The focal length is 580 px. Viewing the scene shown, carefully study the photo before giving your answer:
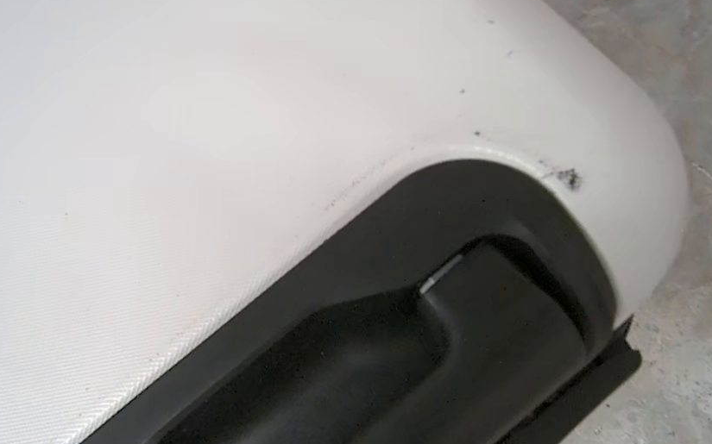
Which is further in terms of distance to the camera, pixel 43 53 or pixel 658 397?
pixel 658 397

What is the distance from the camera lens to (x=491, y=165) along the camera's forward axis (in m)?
0.17

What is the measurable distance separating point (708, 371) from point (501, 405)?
256 mm

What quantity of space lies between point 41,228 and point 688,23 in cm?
43.1

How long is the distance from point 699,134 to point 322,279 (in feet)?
1.11

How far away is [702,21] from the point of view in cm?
43.1

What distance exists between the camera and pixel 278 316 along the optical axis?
157 millimetres

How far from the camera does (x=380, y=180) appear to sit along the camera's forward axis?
0.554ft

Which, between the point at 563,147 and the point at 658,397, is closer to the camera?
the point at 563,147

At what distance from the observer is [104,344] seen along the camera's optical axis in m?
0.16

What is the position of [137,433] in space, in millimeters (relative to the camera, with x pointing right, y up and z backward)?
(-61, -55, -151)

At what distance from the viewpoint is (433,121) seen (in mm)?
174

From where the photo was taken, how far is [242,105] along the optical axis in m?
0.18

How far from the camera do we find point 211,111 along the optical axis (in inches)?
7.28

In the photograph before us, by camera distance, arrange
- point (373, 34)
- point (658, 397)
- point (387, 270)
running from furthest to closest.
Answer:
point (658, 397) > point (373, 34) > point (387, 270)

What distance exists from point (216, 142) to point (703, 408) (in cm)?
31.4

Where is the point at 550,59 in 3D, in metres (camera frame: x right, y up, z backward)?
(0.056, 0.043, -0.180)

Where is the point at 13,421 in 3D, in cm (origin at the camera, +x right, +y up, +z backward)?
(-10.0, -5.4, -15.6)

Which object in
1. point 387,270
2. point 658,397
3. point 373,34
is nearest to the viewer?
point 387,270

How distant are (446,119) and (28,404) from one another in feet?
0.47

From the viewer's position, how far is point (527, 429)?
17.6 centimetres

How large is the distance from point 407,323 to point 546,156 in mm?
58

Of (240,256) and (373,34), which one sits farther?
(373,34)
